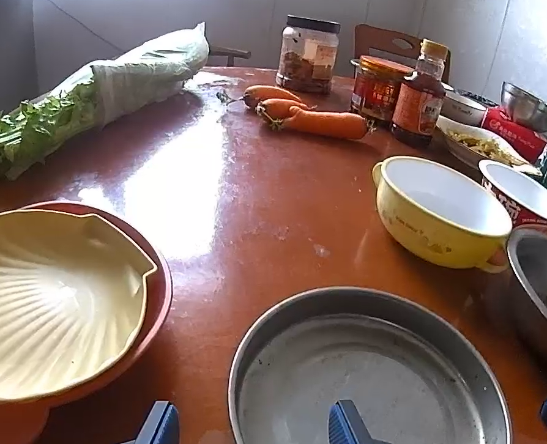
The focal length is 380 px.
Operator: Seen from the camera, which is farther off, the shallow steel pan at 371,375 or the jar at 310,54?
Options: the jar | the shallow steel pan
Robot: the jar
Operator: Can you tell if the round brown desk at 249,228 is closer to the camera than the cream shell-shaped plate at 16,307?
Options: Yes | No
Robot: No
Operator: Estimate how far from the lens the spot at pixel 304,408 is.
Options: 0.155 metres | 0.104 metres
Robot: 0.155 metres
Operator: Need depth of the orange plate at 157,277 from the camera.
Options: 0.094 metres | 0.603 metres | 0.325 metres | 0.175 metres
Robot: 0.175 metres
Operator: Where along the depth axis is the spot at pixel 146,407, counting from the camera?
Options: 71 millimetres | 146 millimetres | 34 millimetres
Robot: 146 millimetres
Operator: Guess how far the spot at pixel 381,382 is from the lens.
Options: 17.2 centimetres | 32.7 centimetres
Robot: 17.2 centimetres
